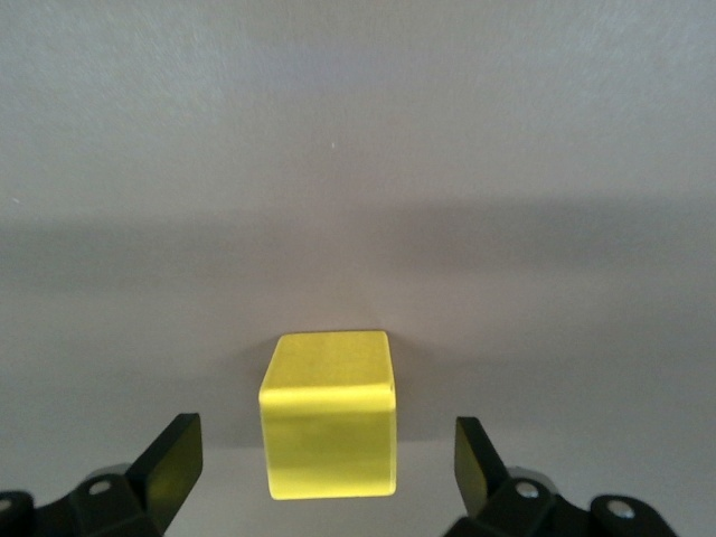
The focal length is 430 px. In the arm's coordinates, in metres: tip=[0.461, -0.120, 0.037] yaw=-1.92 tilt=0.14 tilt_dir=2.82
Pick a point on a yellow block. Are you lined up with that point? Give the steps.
Yellow block: at (327, 396)
Where the gripper would land: (332, 427)
Error right in the picture ≈ -0.001 m
Error up in the picture ≈ 0.015 m
Picture right, in the arm's axes = (cos(yaw), sin(yaw)) = (cos(-1.92), sin(-1.92)) = (-0.342, -0.940)
Picture up, in the arm's axes = (-sin(yaw), cos(yaw)) = (0.940, -0.342)
Move = error right × picture right + error up × picture up = -0.001 × (-0.342, -0.940) + 0.015 × (0.940, -0.342) = (0.014, -0.004) m
Target = tip + move = (0.461, -0.120) + (0.014, -0.004) = (0.475, -0.124) m
Length of the move = √(0.014² + (-0.004)²) = 0.015 m
Lined up (within 0.02 m)? 0.015 < 0.02, so yes
